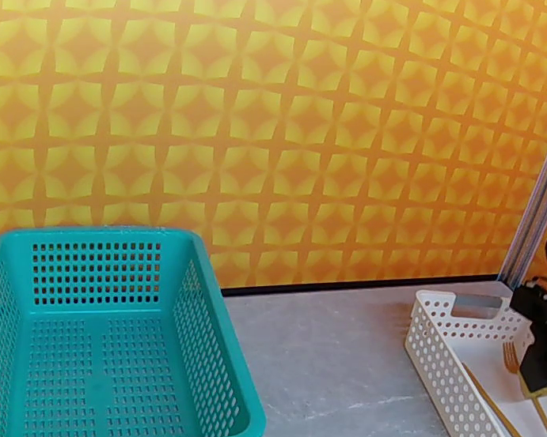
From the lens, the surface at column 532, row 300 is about 59.6 cm away.
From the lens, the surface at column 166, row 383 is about 55.0 cm away.
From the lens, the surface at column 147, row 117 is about 61.3 cm away.
